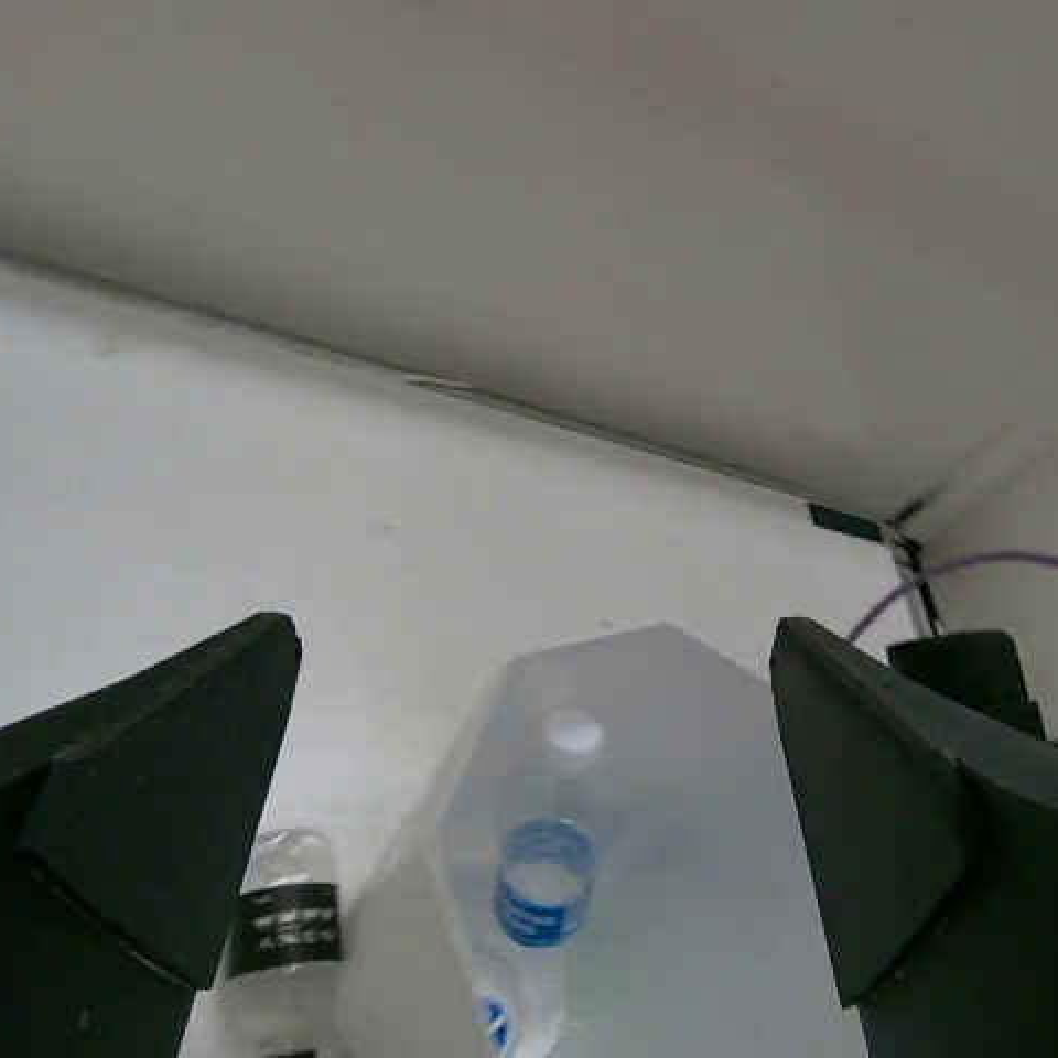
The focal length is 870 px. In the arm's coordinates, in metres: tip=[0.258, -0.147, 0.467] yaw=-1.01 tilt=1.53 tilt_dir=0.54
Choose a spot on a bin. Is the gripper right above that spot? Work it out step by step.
Bin: at (686, 726)
Spot straight below the gripper: (171, 1005)
Gap right in the image ≈ 0.188 m
Gap up in the image ≈ 0.111 m
Image right, in the arm's axes = (cos(yaw), sin(yaw)) = (cos(-1.01), sin(-1.01)) = (0.532, -0.847)
Image up, in the arm's axes = (-sin(yaw), cos(yaw)) = (0.847, 0.532)
Move = gap right × image right + gap up × image up = 0.188 × (0.532, -0.847) + 0.111 × (0.847, 0.532) = (0.194, -0.100) m
Target = tip + move = (0.258, -0.147) + (0.194, -0.100) = (0.452, -0.247) m
Length of the move = √(0.194² + (-0.100)²) = 0.218 m
Lined up (within 0.02 m)? 0.218 ≥ 0.02, so no
